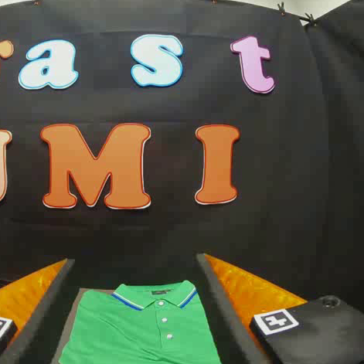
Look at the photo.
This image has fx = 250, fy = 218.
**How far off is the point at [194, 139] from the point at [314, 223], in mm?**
The 3D distance between the point at [314, 223] and the point at [194, 139] comes to 714 mm.

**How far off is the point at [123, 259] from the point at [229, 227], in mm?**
The 3D distance between the point at [229, 227] and the point at [123, 259] comes to 411 mm.

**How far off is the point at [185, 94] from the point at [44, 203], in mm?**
The 3D distance between the point at [44, 203] and the point at [185, 94] comes to 670 mm.

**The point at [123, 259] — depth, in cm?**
The point at [123, 259] has a depth from the camera of 84.9 cm.

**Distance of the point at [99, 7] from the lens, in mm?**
The estimated depth of the point at [99, 7] from the camera is 744 mm.

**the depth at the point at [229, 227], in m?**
From where the picture was taken, the point at [229, 227] is about 0.917 m away.

